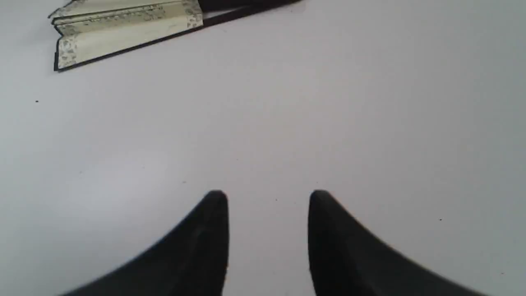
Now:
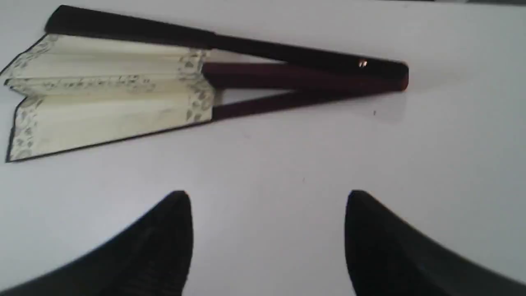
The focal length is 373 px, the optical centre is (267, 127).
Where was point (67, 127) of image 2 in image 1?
[102, 44]
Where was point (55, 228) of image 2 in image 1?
[102, 96]
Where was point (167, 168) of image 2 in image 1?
[177, 53]
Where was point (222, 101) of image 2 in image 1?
[207, 16]
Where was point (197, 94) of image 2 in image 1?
[192, 15]
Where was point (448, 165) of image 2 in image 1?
[325, 26]
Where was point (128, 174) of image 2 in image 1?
[151, 60]
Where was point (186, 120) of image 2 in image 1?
[187, 27]
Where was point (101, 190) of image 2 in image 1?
[134, 71]
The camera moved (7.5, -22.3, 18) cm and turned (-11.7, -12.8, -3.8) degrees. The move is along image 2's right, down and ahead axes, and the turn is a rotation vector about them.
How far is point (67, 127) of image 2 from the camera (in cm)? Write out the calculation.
Same point in image 1: (102, 44)
Lens distortion: small
Without the rotation = (102, 44) rotated by (11.7, 12.8, 3.8) degrees = (195, -40)
Shift in y = -40 − 127 = -167 px
Pixels from centre = -40 − 127 = -167 px
Depth = (focal length × move down − pixels from centre × move ahead) ÷ shift = (373 × (-22.3) − (-167) × 18) ÷ (-167) = (-8317.9 − (-3006)) ÷ (-167) = -5311.9 ÷ (-167) = 31.8 cm
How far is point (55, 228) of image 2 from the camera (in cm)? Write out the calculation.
Same point in image 1: (102, 96)
Lens distortion: small
Without the rotation = (102, 96) rotated by (11.7, 12.8, 3.8) degrees = (195, 14)
Shift in y = 14 − 228 = -214 px
Pixels from centre = 14 − 127 = -113 px
Depth = (focal length × move down − pixels from centre × move ahead) ÷ shift = (373 × (-22.3) − (-113) × 18) ÷ (-214) = (-8317.9 − (-2034)) ÷ (-214) = -6283.9 ÷ (-214) = 29.4 cm
